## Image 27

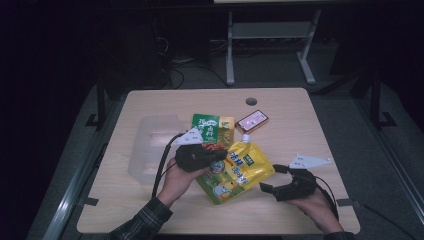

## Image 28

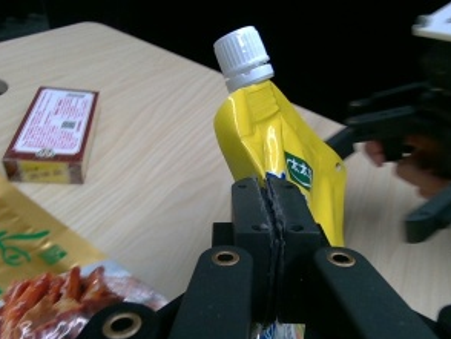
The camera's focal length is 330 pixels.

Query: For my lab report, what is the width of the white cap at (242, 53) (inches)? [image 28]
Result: Approximately 0.7 inches
